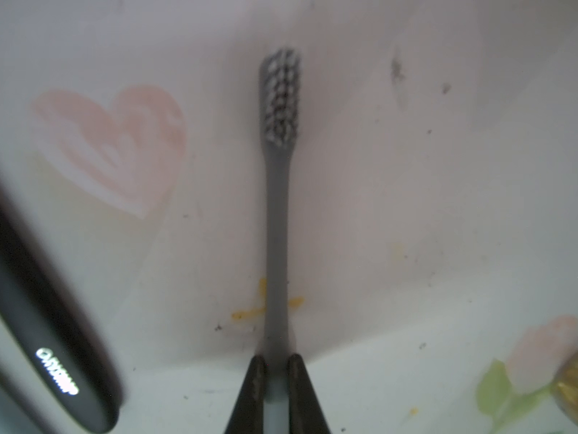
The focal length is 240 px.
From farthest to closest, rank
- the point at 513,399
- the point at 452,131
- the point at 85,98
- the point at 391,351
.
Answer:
the point at 513,399 → the point at 391,351 → the point at 452,131 → the point at 85,98

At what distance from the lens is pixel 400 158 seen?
0.271ft

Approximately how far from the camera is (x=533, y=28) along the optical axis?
0.261 ft

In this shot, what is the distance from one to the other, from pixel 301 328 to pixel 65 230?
8.5 cm

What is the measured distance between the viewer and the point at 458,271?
0.332 feet

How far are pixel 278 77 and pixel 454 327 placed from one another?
0.119m

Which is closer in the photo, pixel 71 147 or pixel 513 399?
pixel 71 147

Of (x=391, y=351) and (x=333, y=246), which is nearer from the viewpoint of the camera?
(x=333, y=246)

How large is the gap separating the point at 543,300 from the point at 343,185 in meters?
0.112

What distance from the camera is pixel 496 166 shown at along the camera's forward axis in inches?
3.58

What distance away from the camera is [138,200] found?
0.229 feet

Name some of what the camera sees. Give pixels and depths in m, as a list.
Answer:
- grey toothbrush [277, 226]: 0.080 m

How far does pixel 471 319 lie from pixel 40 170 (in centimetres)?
16.5

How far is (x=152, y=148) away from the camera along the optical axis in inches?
2.64

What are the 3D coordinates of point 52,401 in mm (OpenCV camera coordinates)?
(-88, 64, 82)

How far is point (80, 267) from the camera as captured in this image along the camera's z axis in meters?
0.071

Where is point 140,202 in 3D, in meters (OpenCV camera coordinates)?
(-0.045, -0.004, 0.070)

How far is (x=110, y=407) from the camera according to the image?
8.3 centimetres
